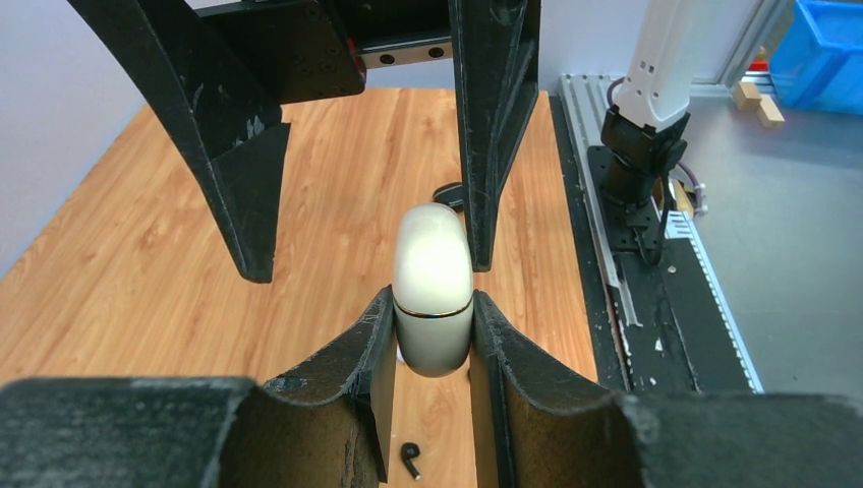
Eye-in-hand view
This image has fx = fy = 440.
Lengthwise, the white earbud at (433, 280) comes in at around 2 inches.
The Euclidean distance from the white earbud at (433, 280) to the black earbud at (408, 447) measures 13 inches.
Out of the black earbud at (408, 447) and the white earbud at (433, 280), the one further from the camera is the black earbud.
